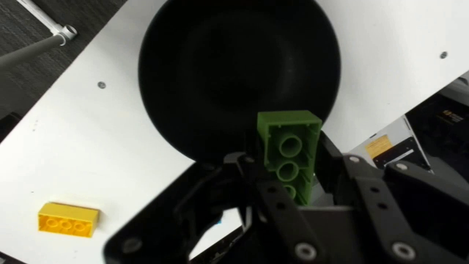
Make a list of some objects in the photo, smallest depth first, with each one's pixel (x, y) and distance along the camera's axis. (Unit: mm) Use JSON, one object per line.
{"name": "black bowl", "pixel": [207, 68], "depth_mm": 278}
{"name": "yellow toy brick", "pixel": [53, 217], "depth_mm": 335}

